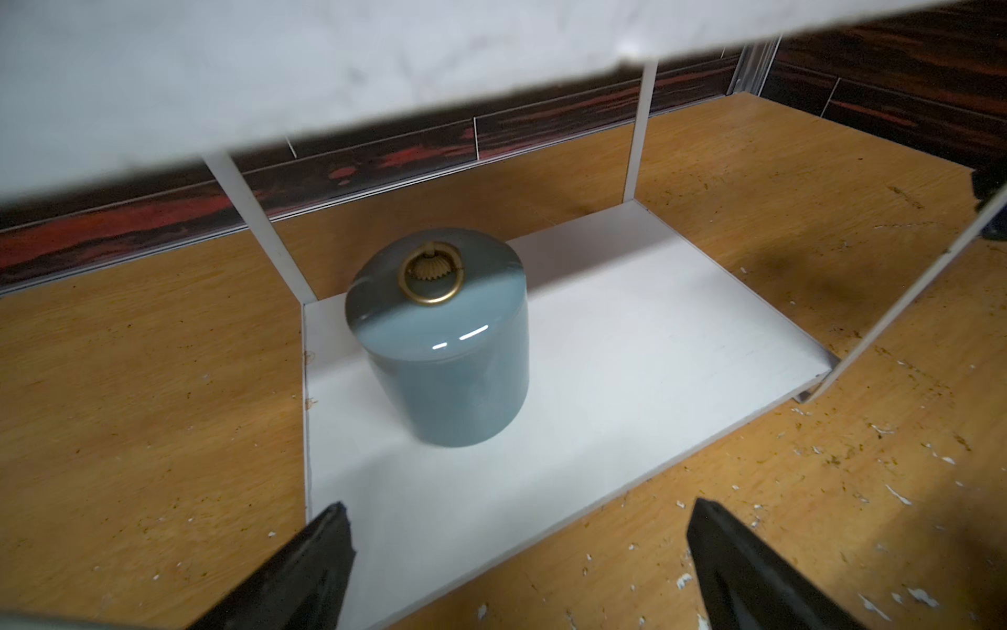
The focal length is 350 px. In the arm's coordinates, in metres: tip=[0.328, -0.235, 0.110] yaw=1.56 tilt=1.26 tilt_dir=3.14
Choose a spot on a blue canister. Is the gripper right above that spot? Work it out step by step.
Blue canister: at (438, 294)
Going straight down, the gripper lands at: (523, 597)
Offset right in the image: about -0.027 m
Offset up in the image: about 0.064 m
Image right, in the arm's axes = (cos(yaw), sin(yaw)) = (cos(1.56), sin(1.56)) = (0.011, 1.000)
Image up, in the arm's axes = (-sin(yaw), cos(yaw)) = (-1.000, 0.011)
Move = offset right * image right + offset up * image up = -0.027 * (0.011, 1.000) + 0.064 * (-1.000, 0.011) = (-0.064, -0.026) m
Goal = tip + move = (0.328, -0.235) + (-0.064, -0.026) = (0.264, -0.261) m
Distance to move = sqrt((-0.064)^2 + (-0.026)^2) = 0.069 m
Lined up (within 0.02 m)? 0.069 >= 0.02, so no
